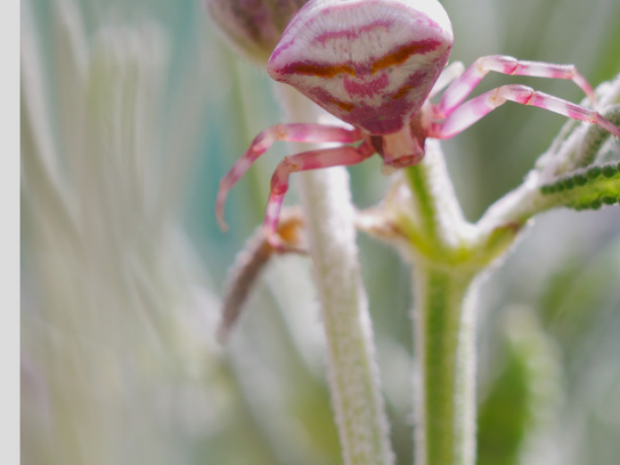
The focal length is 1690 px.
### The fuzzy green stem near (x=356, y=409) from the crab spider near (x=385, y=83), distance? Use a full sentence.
The 3D distance between the fuzzy green stem near (x=356, y=409) and the crab spider near (x=385, y=83) comes to 0.5 in.

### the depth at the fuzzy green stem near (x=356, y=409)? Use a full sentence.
In camera coordinates, the fuzzy green stem near (x=356, y=409) has a depth of 2.6 in.

